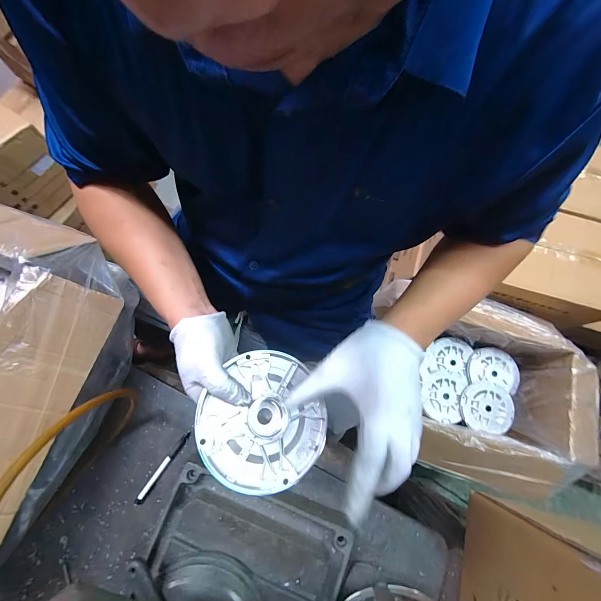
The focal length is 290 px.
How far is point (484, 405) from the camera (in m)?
0.765
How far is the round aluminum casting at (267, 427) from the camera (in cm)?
32.2
